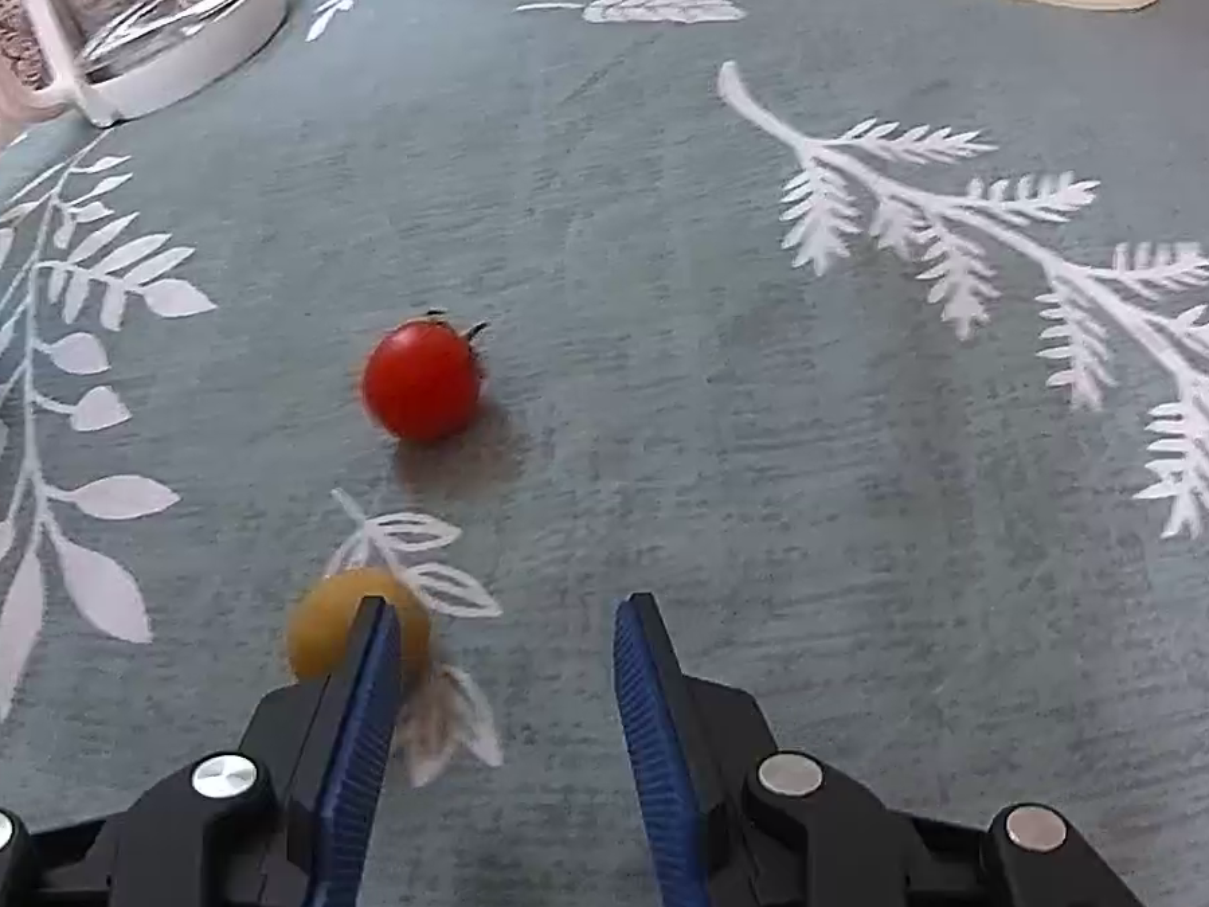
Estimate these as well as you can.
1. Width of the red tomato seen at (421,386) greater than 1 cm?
yes
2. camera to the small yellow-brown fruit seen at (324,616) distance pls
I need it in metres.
0.15 m
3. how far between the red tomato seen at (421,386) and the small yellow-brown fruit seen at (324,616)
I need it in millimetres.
59 mm
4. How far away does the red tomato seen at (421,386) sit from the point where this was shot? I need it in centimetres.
18 cm
